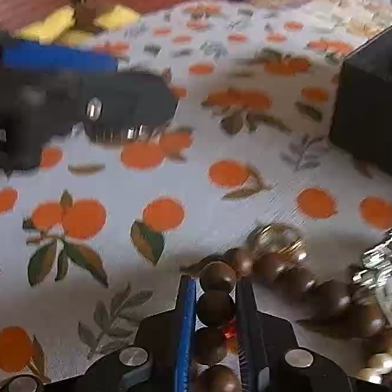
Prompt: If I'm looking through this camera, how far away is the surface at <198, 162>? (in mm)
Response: 200 mm.

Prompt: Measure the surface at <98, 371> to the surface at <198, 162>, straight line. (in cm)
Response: 14.3 cm.

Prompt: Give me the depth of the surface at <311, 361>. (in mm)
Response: 73 mm.

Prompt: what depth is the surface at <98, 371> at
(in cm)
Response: 7.1 cm.

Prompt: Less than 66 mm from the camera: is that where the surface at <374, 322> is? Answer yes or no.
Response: No.

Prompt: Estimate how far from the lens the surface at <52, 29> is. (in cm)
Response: 49.1 cm.

